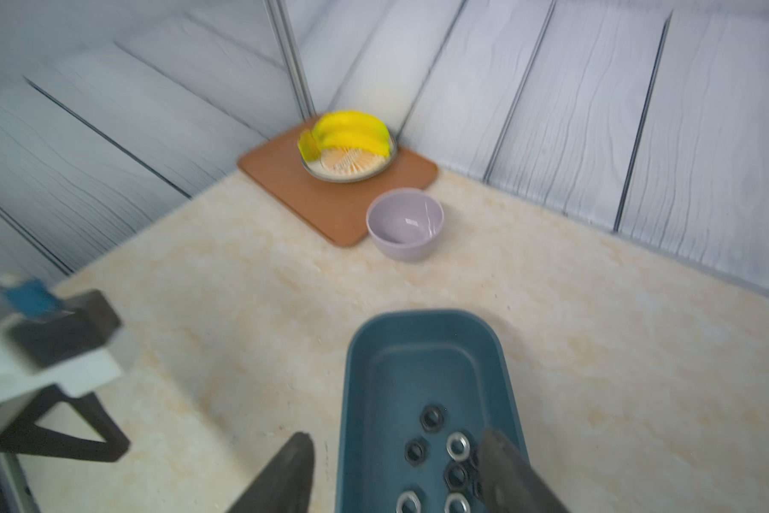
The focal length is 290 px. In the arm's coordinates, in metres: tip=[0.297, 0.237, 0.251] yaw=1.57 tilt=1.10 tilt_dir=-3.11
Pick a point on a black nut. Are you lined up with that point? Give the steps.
Black nut: at (433, 412)
Spot straight below the gripper: (414, 481)
Gap right in the picture ~ 0.023 m
Gap up in the picture ~ 0.060 m
Picture right, in the arm's axes = (cos(yaw), sin(yaw)) = (cos(1.57), sin(1.57)) = (0.001, 1.000)
Picture up, in the arm's axes = (-sin(yaw), cos(yaw)) = (-1.000, 0.001)
Move = gap right * picture right + gap up * picture up = 0.023 * (0.001, 1.000) + 0.060 * (-1.000, 0.001) = (-0.060, 0.023) m
Goal = tip + move = (0.297, 0.237) + (-0.060, 0.023) = (0.237, 0.260) m
Distance to move = sqrt((-0.060)**2 + 0.023**2) = 0.064 m
Lined up (within 0.02 m)? 0.064 >= 0.02, so no
